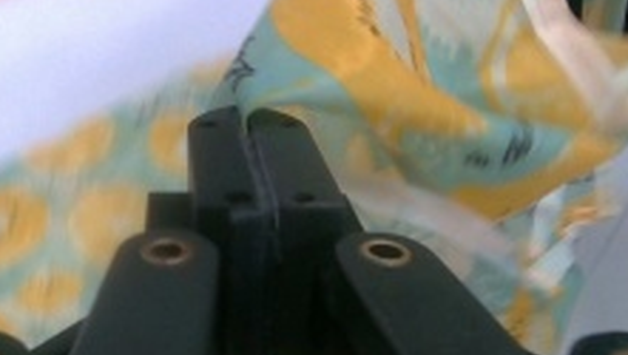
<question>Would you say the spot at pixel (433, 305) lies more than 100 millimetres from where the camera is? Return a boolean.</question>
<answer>false</answer>
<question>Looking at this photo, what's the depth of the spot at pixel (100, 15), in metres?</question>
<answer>0.418 metres</answer>
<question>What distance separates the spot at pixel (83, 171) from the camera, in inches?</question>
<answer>12.1 inches</answer>
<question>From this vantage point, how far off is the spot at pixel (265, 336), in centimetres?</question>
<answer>9.0 centimetres</answer>
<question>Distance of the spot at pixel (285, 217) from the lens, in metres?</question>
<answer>0.088 metres</answer>
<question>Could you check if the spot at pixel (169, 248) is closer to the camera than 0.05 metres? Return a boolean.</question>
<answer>false</answer>
